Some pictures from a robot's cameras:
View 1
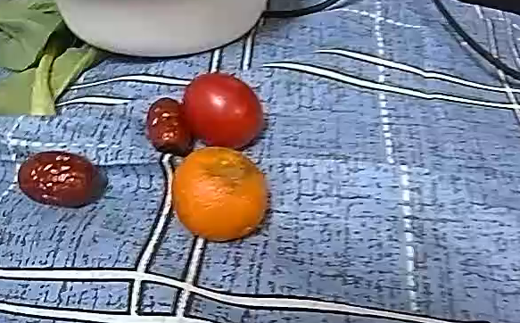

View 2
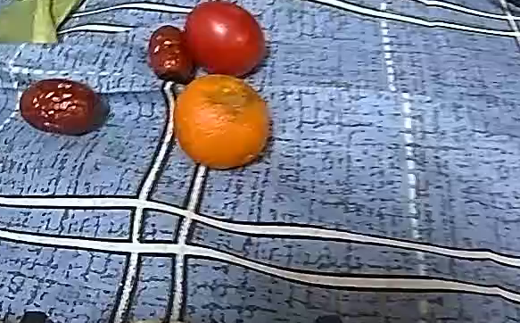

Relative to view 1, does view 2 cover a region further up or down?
down
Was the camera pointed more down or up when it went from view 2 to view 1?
up
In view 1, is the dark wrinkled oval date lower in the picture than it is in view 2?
yes
